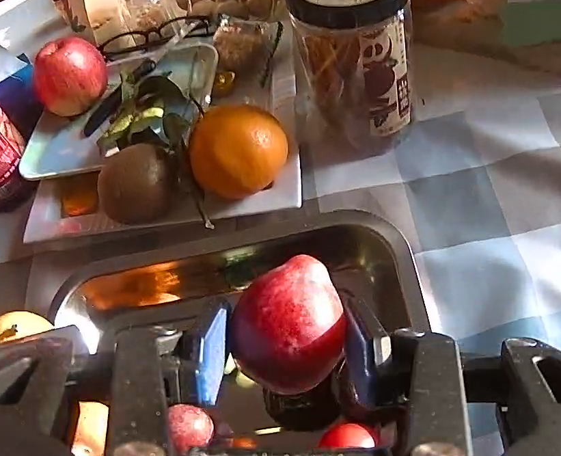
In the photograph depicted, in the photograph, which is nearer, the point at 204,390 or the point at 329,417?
the point at 204,390

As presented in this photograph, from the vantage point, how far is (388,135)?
0.37 meters

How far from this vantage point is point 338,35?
29.9cm

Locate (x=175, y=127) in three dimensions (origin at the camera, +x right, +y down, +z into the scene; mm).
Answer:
(-75, -70, 351)

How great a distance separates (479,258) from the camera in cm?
31.5

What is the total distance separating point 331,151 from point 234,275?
12.8 cm

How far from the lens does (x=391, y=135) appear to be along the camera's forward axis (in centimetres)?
37.2

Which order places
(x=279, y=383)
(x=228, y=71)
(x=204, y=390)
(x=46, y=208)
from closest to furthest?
(x=204, y=390), (x=279, y=383), (x=46, y=208), (x=228, y=71)

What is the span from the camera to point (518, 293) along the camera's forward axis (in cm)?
29.4

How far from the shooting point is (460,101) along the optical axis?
0.39 metres

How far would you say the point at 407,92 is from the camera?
35.0cm

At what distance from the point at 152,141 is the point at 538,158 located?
0.963 ft

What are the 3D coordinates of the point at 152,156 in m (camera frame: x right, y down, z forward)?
(-0.091, -0.050, 0.353)

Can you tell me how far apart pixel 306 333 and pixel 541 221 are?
260 mm

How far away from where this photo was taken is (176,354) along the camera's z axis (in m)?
0.10

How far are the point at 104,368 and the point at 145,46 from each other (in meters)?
0.46

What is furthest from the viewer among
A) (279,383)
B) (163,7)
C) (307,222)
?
(163,7)

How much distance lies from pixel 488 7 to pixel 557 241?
0.19 m

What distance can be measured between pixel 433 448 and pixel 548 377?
3.4cm

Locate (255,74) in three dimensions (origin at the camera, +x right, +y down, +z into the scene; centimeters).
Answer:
(-2.3, -13.9, 44.8)

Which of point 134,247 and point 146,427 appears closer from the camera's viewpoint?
point 146,427

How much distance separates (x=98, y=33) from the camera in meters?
0.51

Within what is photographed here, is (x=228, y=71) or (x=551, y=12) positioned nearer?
(x=551, y=12)
